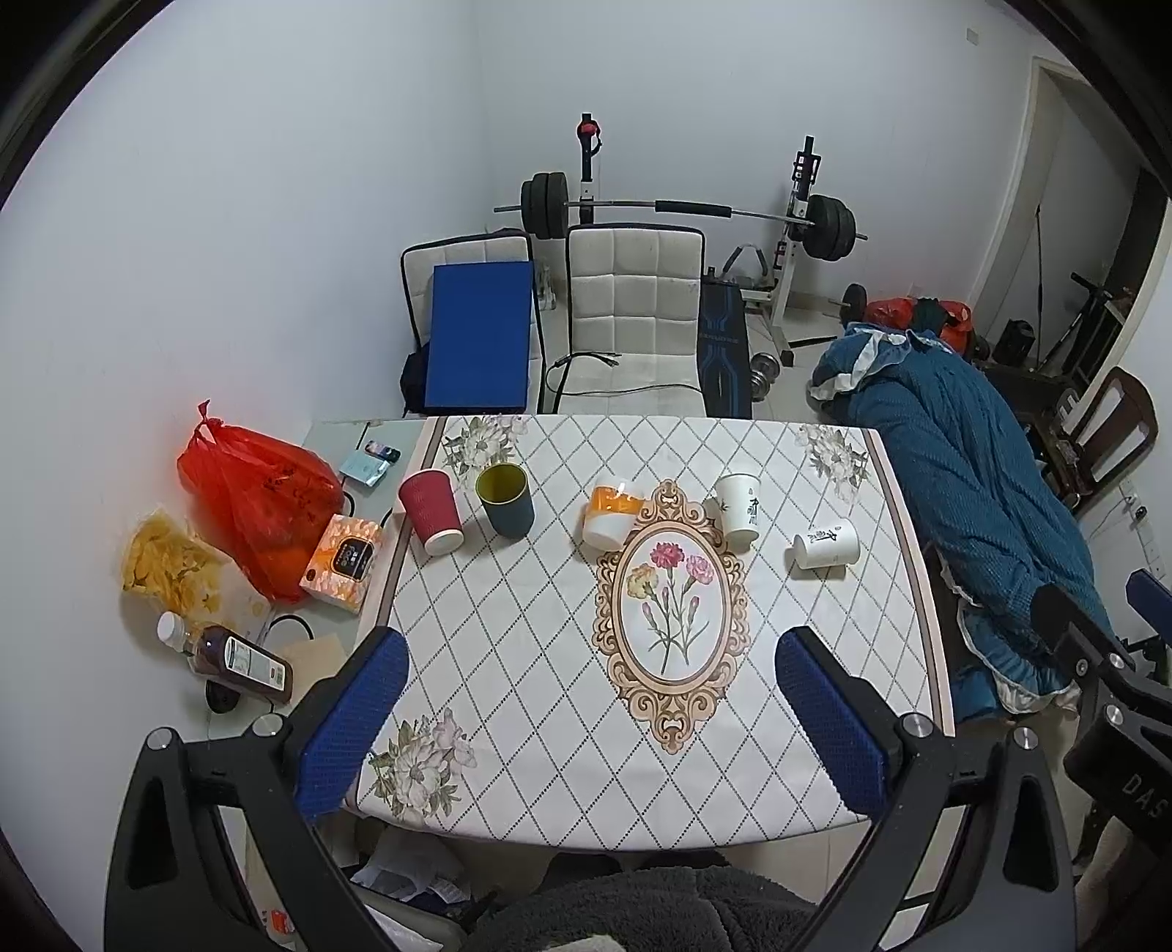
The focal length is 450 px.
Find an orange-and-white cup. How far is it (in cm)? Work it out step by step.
Position in the image: (616, 500)
Edge pixels: (600, 550), (623, 479)
Size in the image = sqrt((623 - 600)^2 + (550 - 479)^2) = 75 px
Actual size ≈ 10.7 cm
Depth = focal length * actual size / size in the image = 450 * 10.7 / 75 = 64.2 cm
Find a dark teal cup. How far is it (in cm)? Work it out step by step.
Position in the image: (502, 487)
Edge pixels: (497, 464), (513, 539)
Size in the image = sqrt((513 - 497)^2 + (539 - 464)^2) = 77 px
Actual size ≈ 11.6 cm
Depth = focal length * actual size / size in the image = 450 * 11.6 / 77 = 67.8 cm
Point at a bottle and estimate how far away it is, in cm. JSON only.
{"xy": [246, 676], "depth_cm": 42.9}
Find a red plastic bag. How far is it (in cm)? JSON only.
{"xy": [270, 497], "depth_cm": 56.4}
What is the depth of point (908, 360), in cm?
144.5
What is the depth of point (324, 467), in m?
0.700
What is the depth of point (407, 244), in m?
1.179
